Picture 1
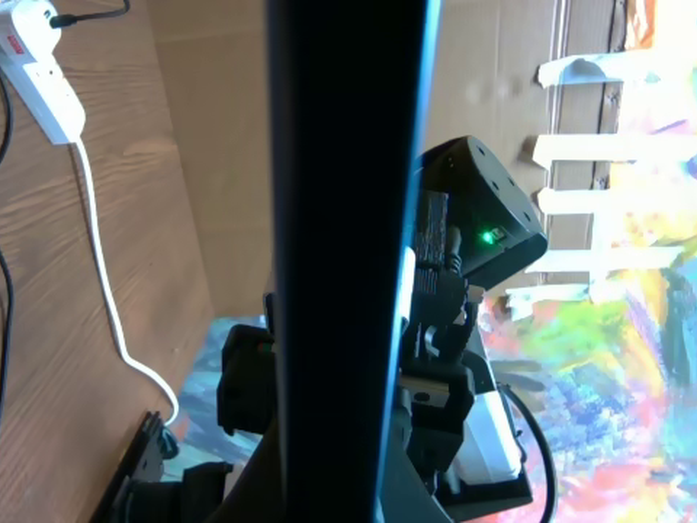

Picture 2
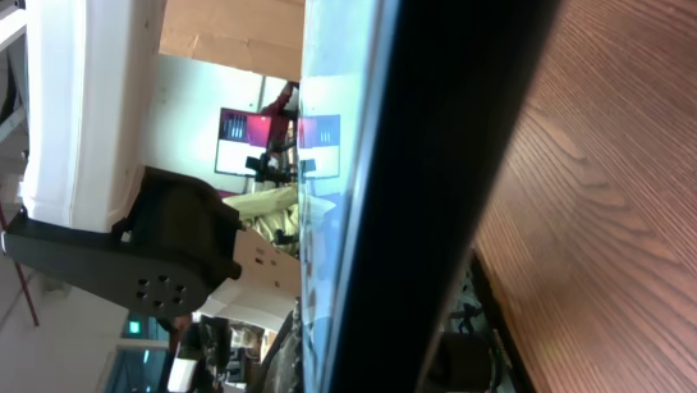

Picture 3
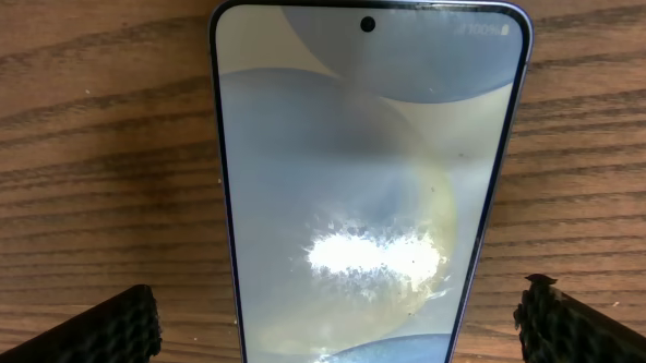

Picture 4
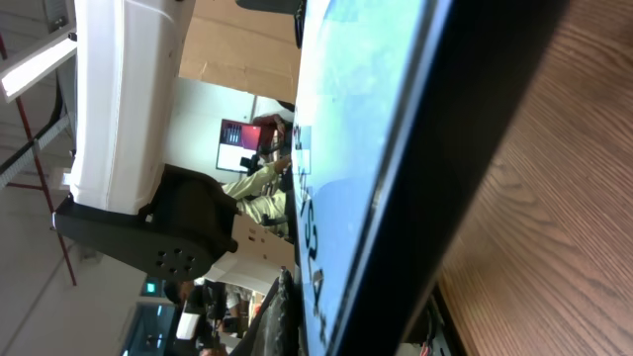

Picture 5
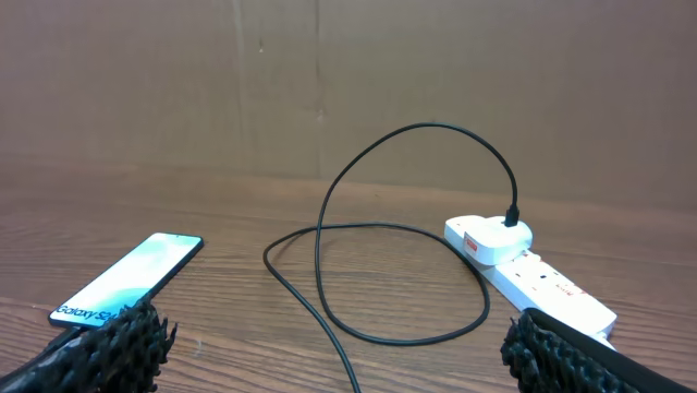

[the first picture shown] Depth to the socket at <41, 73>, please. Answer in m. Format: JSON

{"result_m": 0.462}

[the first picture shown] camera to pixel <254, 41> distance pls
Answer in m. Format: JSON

{"result_m": 0.869}

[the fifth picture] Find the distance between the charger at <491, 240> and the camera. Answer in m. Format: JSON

{"result_m": 0.374}

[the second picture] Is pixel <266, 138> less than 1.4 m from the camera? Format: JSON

{"result": false}

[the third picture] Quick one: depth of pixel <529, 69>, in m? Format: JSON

{"result_m": 0.089}

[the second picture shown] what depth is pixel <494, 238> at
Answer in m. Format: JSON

{"result_m": 0.541}

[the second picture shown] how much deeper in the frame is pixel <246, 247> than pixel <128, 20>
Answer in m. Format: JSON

{"result_m": 0.138}

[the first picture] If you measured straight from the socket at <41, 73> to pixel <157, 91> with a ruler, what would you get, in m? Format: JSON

{"result_m": 0.398}

